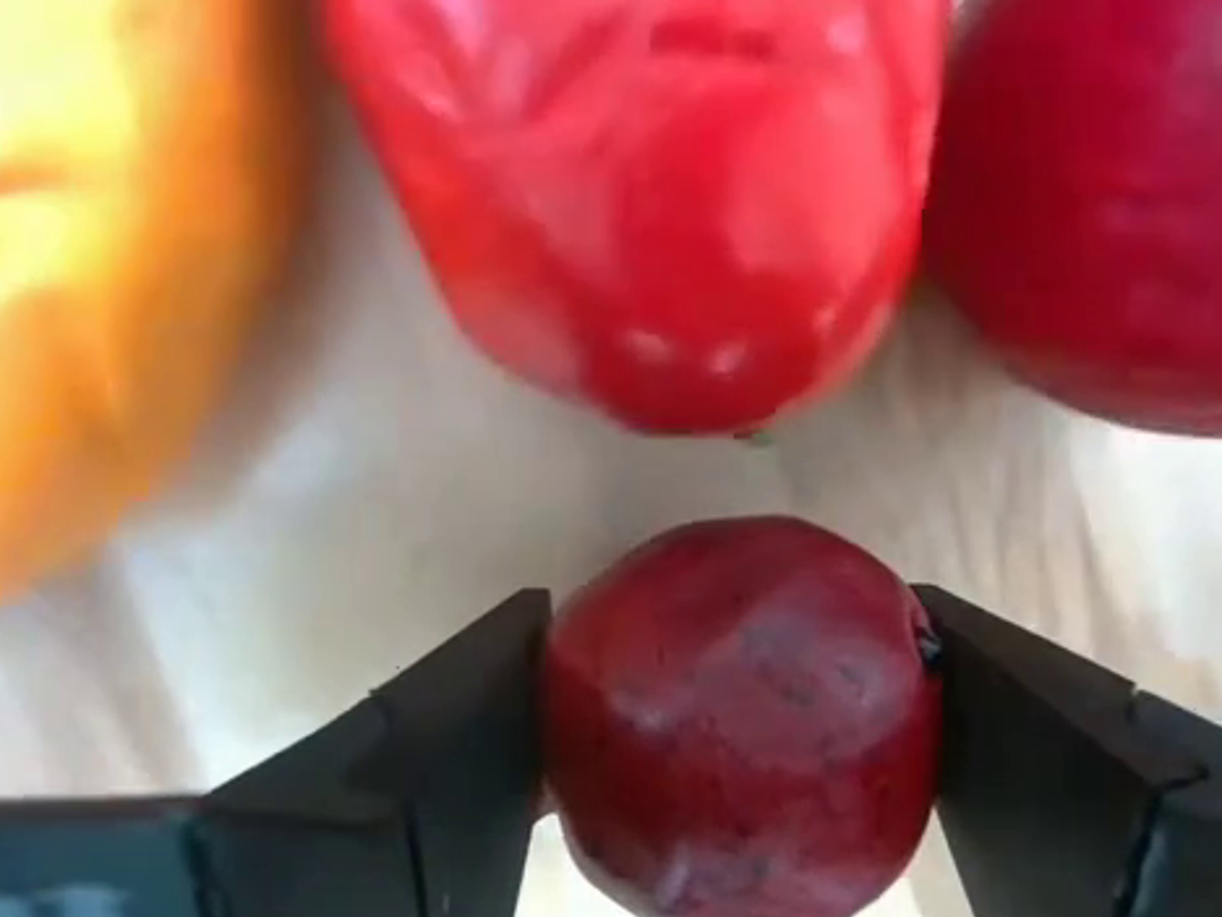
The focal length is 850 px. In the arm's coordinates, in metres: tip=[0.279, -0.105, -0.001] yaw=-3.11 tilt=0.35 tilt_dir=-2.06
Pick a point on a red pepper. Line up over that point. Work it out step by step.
Red pepper: at (651, 194)
Going straight down, the gripper lands at: (734, 627)
Offset right in the image ≈ -0.017 m
Offset up in the image ≈ 0.046 m
Image right, in the arm's axes = (cos(yaw), sin(yaw)) = (cos(-3.11), sin(-3.11)) = (-1.000, -0.032)
Image up, in the arm's axes = (-sin(yaw), cos(yaw)) = (0.032, -1.000)
Move = offset right * image right + offset up * image up = -0.017 * (-1.000, -0.032) + 0.046 * (0.032, -1.000) = (0.018, -0.045) m
Goal = tip + move = (0.279, -0.105) + (0.018, -0.045) = (0.297, -0.150) m
Distance to move = sqrt(0.018^2 + (-0.045)^2) = 0.048 m
Lined up before moving (within 0.02 m)? 0.048 >= 0.02, so no
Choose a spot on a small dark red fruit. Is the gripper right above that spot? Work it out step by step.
Small dark red fruit: at (740, 719)
Going straight down, the gripper lands at: (734, 627)
Offset right in the image ≈ -0.007 m
Offset up in the image ≈ -0.003 m
Image right, in the arm's axes = (cos(yaw), sin(yaw)) = (cos(-3.11), sin(-3.11)) = (-1.000, -0.032)
Image up, in the arm's axes = (-sin(yaw), cos(yaw)) = (0.032, -1.000)
Move = offset right * image right + offset up * image up = -0.007 * (-1.000, -0.032) + (-0.003) * (0.032, -1.000) = (0.007, 0.003) m
Goal = tip + move = (0.279, -0.105) + (0.007, 0.003) = (0.286, -0.102) m
Distance to move = sqrt(0.007^2 + 0.003^2) = 0.008 m
Lined up (within 0.02 m)? 0.008 < 0.02, so yes
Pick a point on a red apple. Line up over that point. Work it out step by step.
Red apple: at (1215, 212)
Going straight down, the gripper lands at: (734, 627)
Offset right in the image ≈ 0.038 m
Offset up in the image ≈ 0.047 m
Image right, in the arm's axes = (cos(yaw), sin(yaw)) = (cos(-3.11), sin(-3.11)) = (-1.000, -0.032)
Image up, in the arm's axes = (-sin(yaw), cos(yaw)) = (0.032, -1.000)
Move = offset right * image right + offset up * image up = 0.038 * (-1.000, -0.032) + 0.047 * (0.032, -1.000) = (-0.036, -0.048) m
Goal = tip + move = (0.279, -0.105) + (-0.036, -0.048) = (0.243, -0.153) m
Distance to move = sqrt((-0.036)^2 + (-0.048)^2) = 0.060 m
Lined up before moving (within 0.02 m)? 0.060 >= 0.02, so no
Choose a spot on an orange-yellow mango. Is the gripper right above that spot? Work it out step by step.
Orange-yellow mango: at (27, 288)
Going straight down, the gripper lands at: (734, 627)
Offset right in the image ≈ -0.066 m
Offset up in the image ≈ 0.037 m
Image right, in the arm's axes = (cos(yaw), sin(yaw)) = (cos(-3.11), sin(-3.11)) = (-1.000, -0.032)
Image up, in the arm's axes = (-sin(yaw), cos(yaw)) = (0.032, -1.000)
Move = offset right * image right + offset up * image up = -0.066 * (-1.000, -0.032) + 0.037 * (0.032, -1.000) = (0.067, -0.035) m
Goal = tip + move = (0.279, -0.105) + (0.067, -0.035) = (0.346, -0.140) m
Distance to move = sqrt(0.067^2 + (-0.035)^2) = 0.076 m
Lined up (within 0.02 m)? 0.076 >= 0.02, so no
